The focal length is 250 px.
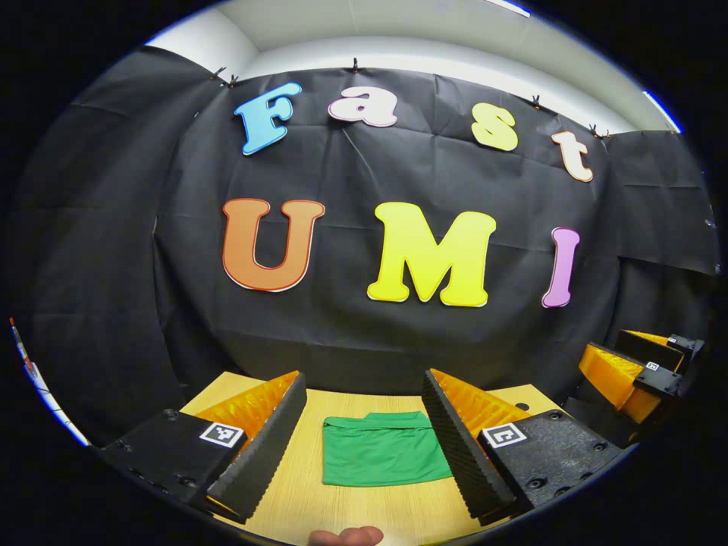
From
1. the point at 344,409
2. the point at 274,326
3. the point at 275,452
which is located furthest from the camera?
the point at 274,326

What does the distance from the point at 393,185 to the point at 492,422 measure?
0.65 metres

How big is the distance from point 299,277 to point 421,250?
0.33 metres

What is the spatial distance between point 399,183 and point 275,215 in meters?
0.36

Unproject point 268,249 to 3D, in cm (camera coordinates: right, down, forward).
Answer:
(-26.5, -7.3, 63.2)

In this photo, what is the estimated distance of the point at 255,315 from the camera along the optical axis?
63.1 cm

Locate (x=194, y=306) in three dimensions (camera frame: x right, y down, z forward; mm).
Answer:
(-530, 115, 617)

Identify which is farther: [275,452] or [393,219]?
[393,219]

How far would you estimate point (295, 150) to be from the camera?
0.62 m

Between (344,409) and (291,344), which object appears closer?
(344,409)

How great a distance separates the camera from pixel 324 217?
2.059 feet

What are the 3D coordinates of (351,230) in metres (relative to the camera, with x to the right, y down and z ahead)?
(-0.033, -0.127, 0.624)

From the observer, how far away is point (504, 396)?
1.983ft

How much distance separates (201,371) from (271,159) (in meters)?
0.82

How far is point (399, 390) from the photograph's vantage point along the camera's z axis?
2.132ft

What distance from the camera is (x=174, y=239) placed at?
57.8 cm

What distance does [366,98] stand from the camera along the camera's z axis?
601 mm

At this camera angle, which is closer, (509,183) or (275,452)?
(275,452)

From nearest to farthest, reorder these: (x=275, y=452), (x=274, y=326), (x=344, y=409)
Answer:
(x=275, y=452)
(x=344, y=409)
(x=274, y=326)

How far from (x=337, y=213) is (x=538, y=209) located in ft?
2.00

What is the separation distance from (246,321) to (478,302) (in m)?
0.66

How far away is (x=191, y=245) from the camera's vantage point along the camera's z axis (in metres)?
0.59

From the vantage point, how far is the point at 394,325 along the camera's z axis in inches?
24.57
